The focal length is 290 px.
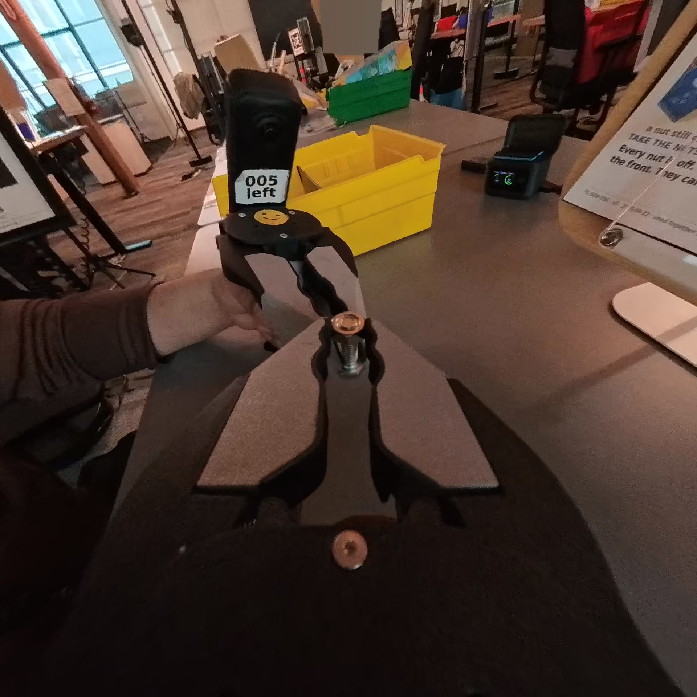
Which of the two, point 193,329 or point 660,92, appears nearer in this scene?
point 660,92

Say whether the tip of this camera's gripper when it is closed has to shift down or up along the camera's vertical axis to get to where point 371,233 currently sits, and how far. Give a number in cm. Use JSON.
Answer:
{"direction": "up", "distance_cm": 14.1}

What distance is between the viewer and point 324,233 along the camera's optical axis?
233 millimetres

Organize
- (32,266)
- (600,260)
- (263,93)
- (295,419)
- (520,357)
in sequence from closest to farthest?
(295,419) → (263,93) → (520,357) → (600,260) → (32,266)

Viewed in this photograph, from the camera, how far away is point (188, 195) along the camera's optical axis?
3.573m

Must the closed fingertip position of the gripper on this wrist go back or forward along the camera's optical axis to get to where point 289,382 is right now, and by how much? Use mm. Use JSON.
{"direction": "back", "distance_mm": 60}

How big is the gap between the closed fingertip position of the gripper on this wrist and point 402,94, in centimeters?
121.1

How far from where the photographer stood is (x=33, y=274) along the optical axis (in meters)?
1.686

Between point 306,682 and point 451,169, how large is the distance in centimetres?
68.6

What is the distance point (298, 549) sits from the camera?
0.163ft

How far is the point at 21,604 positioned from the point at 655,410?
516 mm

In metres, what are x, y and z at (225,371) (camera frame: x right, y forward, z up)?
(-0.130, 0.309, -0.024)

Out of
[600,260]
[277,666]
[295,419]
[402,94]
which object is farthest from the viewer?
[402,94]

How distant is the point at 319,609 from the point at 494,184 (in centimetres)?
54.6

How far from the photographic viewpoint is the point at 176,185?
4.042 m

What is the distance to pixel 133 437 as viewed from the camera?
491 mm

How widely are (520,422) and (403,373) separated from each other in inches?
6.50

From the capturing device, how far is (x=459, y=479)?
0.065 metres

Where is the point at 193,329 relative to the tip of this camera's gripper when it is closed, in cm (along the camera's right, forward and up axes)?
(-16.8, 16.5, 0.7)

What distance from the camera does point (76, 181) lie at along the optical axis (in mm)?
4388

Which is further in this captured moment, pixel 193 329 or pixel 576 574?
pixel 193 329

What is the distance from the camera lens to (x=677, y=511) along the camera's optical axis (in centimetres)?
16.4

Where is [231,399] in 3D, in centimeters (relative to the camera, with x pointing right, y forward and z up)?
(-3.4, 8.6, -1.5)

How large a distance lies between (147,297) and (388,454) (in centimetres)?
34.0

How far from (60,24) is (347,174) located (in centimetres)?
728.5

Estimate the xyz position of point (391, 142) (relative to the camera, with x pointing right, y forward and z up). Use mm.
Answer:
(66, 449, 317)
